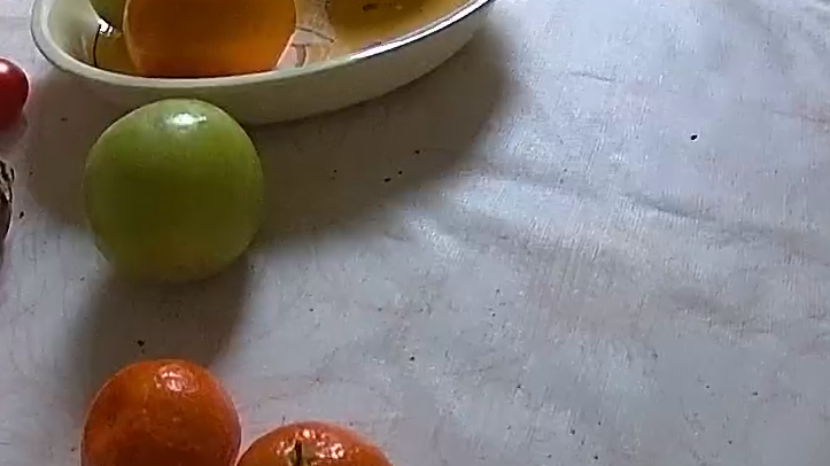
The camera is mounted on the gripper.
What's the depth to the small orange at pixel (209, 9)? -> 271 mm
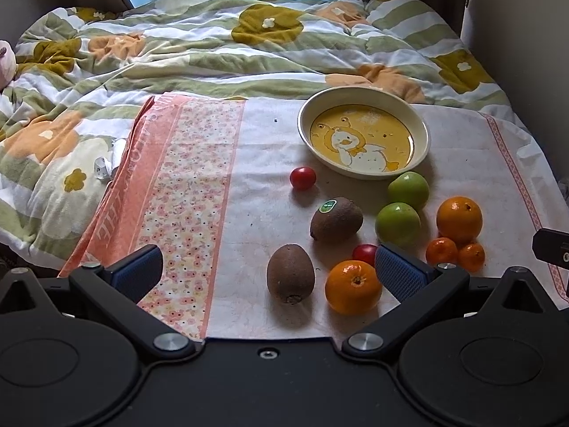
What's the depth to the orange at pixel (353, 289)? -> 299 mm
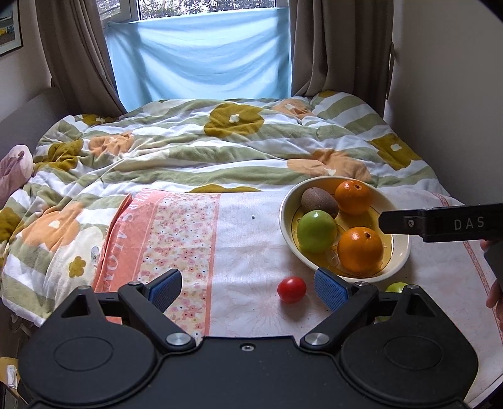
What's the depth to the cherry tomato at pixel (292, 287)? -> 258 mm
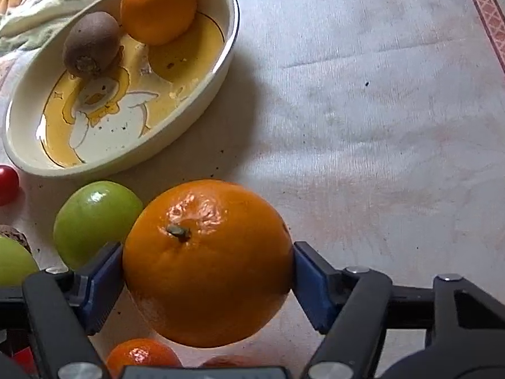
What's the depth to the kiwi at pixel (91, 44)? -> 321 mm
